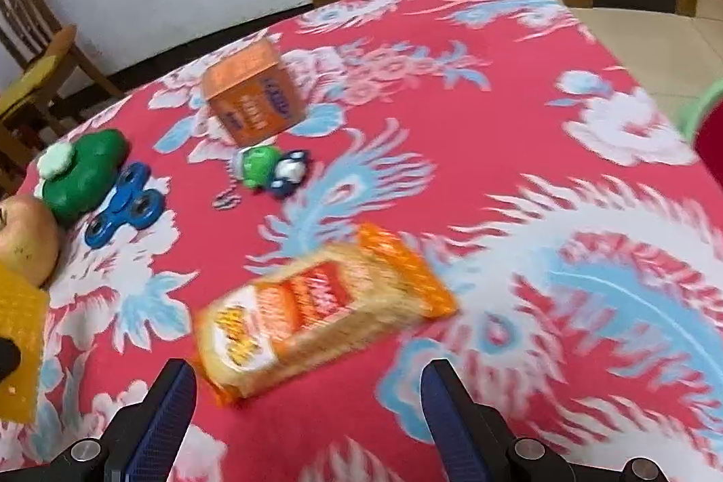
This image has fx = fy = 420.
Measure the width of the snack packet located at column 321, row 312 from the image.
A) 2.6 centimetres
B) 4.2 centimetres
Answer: B)
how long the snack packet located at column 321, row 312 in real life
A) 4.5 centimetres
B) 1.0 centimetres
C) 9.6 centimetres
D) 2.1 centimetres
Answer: C)
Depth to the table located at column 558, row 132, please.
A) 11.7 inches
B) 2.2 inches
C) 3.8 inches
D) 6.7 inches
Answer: D)
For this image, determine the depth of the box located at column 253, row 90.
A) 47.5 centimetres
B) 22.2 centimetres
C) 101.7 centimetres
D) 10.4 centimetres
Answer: B)
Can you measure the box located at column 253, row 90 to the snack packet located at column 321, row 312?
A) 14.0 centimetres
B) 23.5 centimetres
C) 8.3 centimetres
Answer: A)
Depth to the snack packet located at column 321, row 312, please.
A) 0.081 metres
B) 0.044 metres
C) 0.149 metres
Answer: C)
